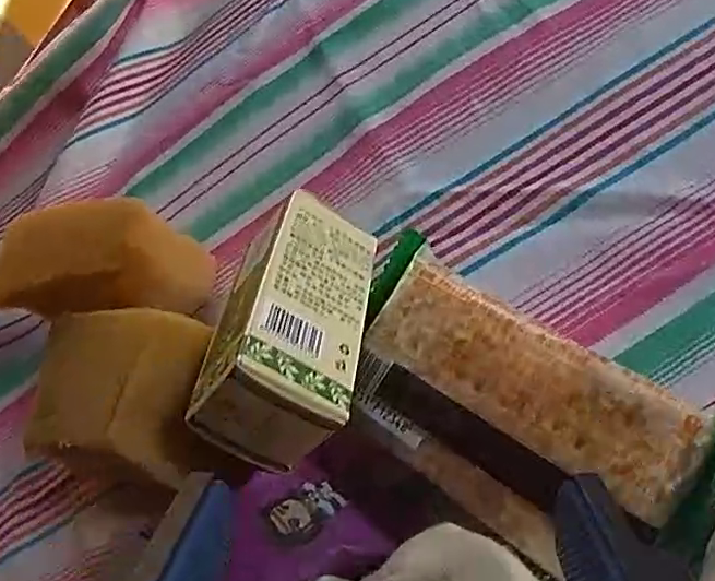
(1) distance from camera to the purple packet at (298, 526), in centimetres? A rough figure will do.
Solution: 16 cm
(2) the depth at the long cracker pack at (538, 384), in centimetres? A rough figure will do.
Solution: 15 cm
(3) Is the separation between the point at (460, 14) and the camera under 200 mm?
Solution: no
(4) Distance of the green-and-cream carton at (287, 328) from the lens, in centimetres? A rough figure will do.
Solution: 16 cm
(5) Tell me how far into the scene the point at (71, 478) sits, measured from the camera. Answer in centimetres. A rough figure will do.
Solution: 24 cm
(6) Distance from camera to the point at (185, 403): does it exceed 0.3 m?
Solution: no
